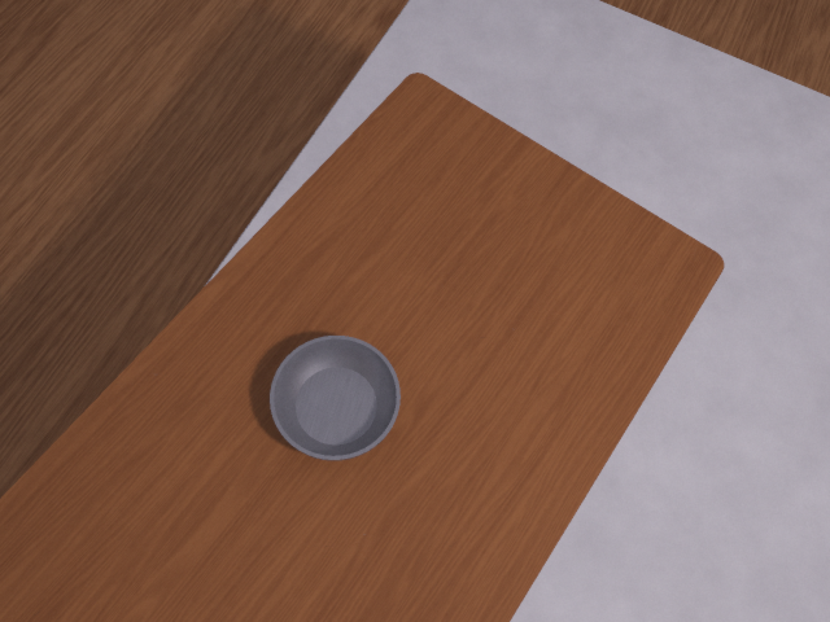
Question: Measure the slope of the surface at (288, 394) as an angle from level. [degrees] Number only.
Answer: 49

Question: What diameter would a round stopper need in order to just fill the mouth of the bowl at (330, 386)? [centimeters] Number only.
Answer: 10.1

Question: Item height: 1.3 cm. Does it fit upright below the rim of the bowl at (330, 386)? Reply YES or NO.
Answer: YES

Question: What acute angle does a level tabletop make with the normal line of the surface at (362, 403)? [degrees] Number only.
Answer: 90

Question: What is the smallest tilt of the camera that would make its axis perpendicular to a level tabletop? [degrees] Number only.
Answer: 25

